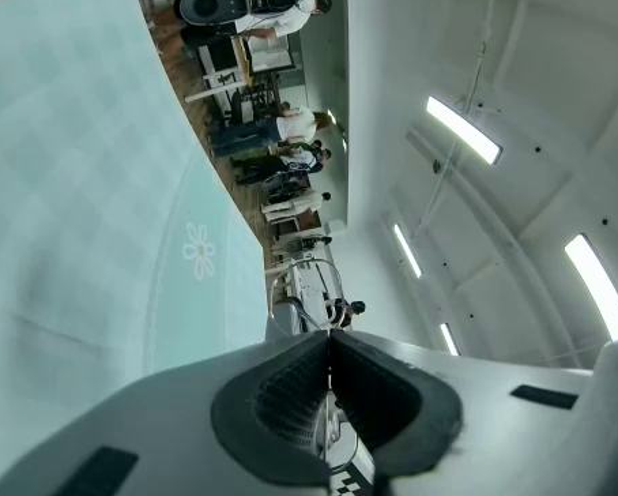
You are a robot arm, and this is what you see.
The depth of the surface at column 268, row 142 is 2.26 m.
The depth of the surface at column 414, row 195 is 3.86 m.
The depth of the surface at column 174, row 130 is 0.43 m.
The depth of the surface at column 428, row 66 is 2.24 m.
